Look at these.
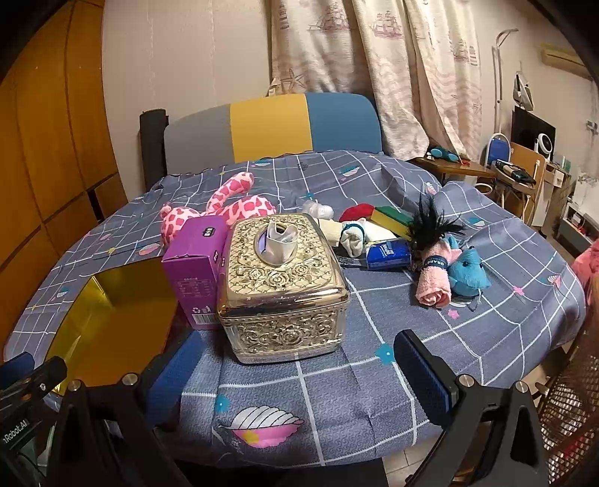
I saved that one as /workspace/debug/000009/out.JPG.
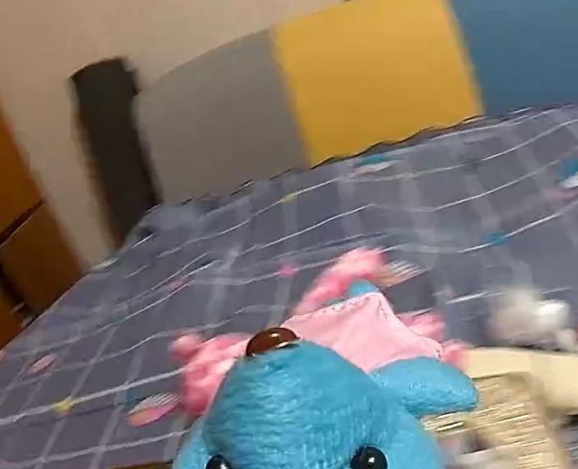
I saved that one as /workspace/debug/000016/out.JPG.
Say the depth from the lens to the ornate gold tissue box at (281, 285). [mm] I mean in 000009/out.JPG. The camera's distance to the ornate gold tissue box at (281, 285) comes out to 196mm.
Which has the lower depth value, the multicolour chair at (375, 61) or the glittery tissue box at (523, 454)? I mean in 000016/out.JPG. Between the multicolour chair at (375, 61) and the glittery tissue box at (523, 454), the one closer to the camera is the glittery tissue box.
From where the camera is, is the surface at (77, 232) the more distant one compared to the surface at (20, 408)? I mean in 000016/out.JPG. Yes
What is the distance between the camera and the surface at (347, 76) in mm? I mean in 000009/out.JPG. Seen from the camera, the surface at (347, 76) lies at a depth of 936mm.
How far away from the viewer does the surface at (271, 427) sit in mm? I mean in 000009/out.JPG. In camera coordinates, the surface at (271, 427) has a depth of 181mm.
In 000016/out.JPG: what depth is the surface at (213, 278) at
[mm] From the lens, the surface at (213, 278) is about 773mm away.
